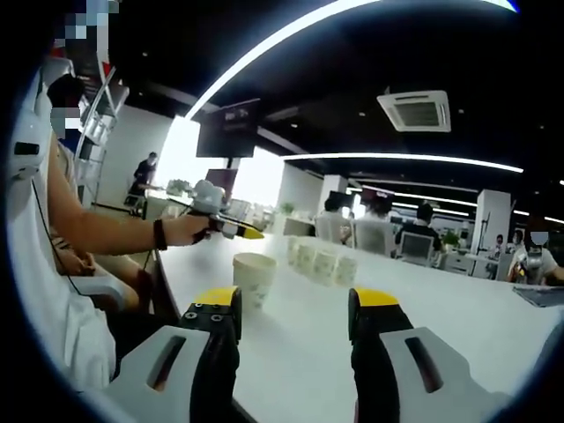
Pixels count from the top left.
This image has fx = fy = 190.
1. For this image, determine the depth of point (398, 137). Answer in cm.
Looks like 318.9 cm.
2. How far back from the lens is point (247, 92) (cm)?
Roughly 312.5 cm from the viewpoint.
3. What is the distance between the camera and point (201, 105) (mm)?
Maybe 3093 mm.
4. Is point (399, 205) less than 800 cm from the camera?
yes
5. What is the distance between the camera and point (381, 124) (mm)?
The depth is 3020 mm.
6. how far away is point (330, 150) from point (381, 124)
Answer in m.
About 2.035 m apart.
